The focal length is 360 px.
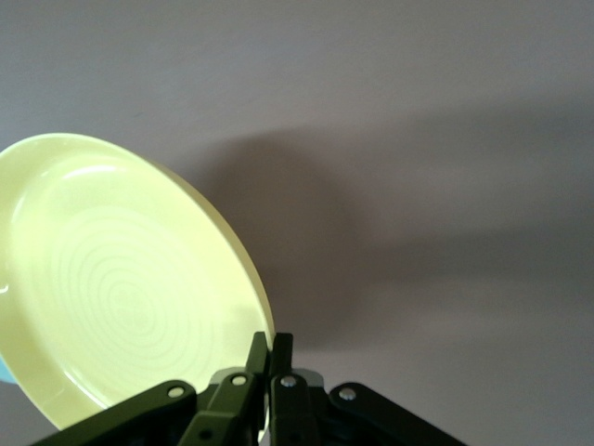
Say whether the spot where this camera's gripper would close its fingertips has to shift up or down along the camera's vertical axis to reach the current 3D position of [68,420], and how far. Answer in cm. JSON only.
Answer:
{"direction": "down", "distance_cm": 6.0}

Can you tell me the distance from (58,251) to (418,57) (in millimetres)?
249

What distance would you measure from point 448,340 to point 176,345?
0.641 feet

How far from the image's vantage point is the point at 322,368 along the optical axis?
11.84 inches

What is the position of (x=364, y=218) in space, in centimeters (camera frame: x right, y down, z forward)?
(4.6, -0.4, 25.7)

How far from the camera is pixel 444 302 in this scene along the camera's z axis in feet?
0.860

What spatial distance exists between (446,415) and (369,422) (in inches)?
9.34

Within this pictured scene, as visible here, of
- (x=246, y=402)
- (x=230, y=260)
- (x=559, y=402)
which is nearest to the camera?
(x=246, y=402)

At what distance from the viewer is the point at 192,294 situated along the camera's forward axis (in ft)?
0.631

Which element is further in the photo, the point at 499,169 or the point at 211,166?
the point at 211,166

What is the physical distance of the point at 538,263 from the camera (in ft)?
0.787

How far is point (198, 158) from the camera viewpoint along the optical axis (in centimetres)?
27.7

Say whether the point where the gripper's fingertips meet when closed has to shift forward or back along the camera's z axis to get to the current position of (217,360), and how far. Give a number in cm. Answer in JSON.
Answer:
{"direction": "forward", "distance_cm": 3.2}

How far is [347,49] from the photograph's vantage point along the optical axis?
0.758 feet

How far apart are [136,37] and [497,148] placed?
10.34 inches

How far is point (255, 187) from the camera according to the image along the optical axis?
0.888 feet

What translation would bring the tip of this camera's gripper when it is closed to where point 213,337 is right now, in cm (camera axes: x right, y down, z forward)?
(-3.6, 0.2, 3.1)

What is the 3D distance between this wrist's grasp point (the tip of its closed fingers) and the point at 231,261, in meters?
0.048

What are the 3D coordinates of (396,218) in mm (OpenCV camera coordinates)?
(68, -4, 252)

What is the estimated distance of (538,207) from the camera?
0.758 ft

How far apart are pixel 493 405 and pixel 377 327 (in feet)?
0.356

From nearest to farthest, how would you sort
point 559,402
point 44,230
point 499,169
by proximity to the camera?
point 44,230 < point 499,169 < point 559,402

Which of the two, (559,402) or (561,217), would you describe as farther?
(559,402)

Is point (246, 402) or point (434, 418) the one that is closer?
point (246, 402)

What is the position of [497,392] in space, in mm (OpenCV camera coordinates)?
(152, 129, 273)

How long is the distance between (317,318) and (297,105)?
16.3cm

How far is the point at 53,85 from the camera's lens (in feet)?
0.934
